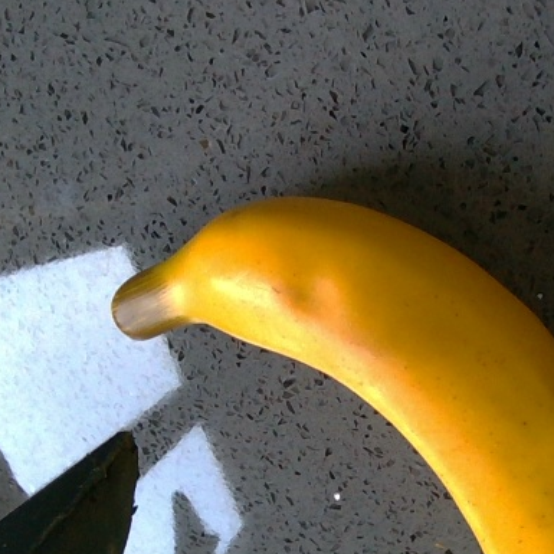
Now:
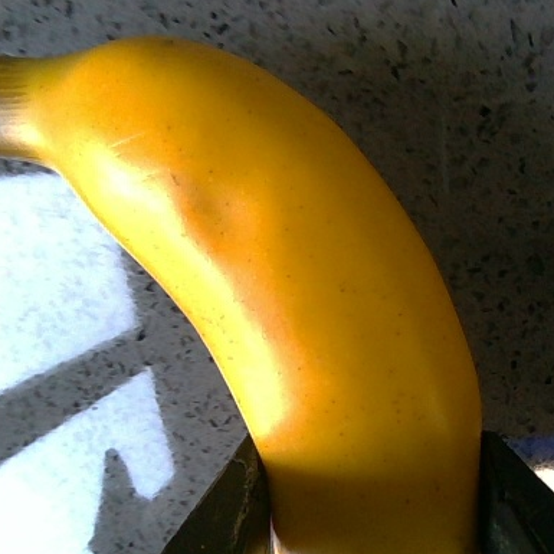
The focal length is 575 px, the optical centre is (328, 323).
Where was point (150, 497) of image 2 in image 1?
[216, 531]
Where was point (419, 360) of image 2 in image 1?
moved
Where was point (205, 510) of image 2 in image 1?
on the gripper
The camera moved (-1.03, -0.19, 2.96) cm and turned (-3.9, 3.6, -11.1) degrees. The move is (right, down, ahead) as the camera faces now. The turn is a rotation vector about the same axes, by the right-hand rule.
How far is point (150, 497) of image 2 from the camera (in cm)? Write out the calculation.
Same point in image 1: (216, 531)
Lens distortion: small
With the camera's turn undone = (216, 531) rotated by (3.9, -3.6, 11.1) degrees = (147, 462)
Disparity in y = 462 - 497 = -35 px
Pixels from centre = 462 - 323 = 139 px
Depth = (focal length * move down - pixels from centre * move ahead) / disparity = (575 * (-0.19) - 139 * 2.96) / (-35) = (-109.25 - 411.44) / (-35) = -520.69 / (-35) = 14.9 cm
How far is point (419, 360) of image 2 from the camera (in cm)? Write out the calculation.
Same point in image 1: it moved, so can't triangulate
Depth ≈ 8.1 cm
